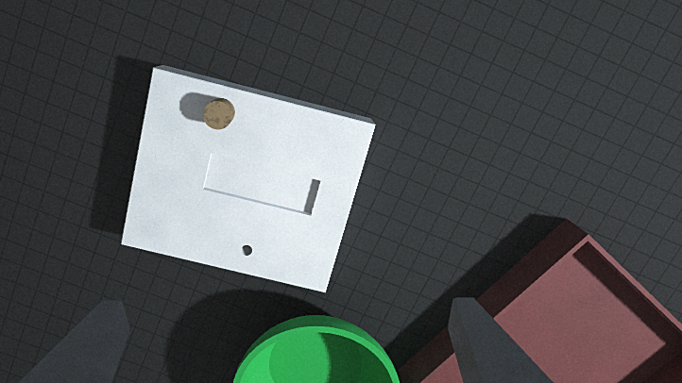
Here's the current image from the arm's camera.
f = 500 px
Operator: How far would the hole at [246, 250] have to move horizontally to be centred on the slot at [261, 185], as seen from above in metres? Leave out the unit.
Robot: 0.040
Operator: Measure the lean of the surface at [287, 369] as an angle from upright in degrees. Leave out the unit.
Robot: 90
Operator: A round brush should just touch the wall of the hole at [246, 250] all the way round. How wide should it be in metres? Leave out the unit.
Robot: 0.006
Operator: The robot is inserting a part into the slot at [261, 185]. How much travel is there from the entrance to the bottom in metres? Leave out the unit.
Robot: 0.004
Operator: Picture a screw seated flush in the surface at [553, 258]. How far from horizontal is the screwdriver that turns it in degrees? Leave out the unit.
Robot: 1
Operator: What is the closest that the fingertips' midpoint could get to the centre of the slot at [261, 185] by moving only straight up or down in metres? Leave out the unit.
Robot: 0.020
